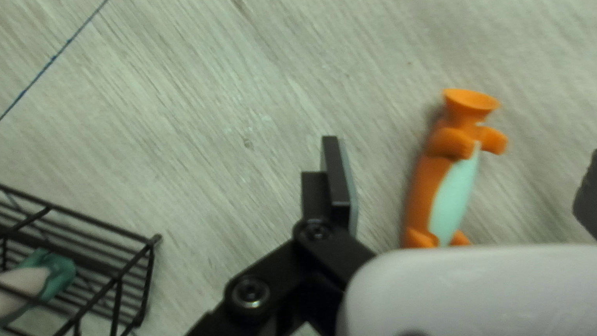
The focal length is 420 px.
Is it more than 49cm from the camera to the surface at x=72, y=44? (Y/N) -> N
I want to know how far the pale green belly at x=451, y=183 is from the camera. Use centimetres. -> 17.3cm
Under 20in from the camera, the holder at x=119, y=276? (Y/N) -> Y
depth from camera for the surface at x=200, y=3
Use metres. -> 0.183m
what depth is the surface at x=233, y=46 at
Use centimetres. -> 18.7cm
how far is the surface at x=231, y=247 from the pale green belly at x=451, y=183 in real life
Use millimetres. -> 116mm
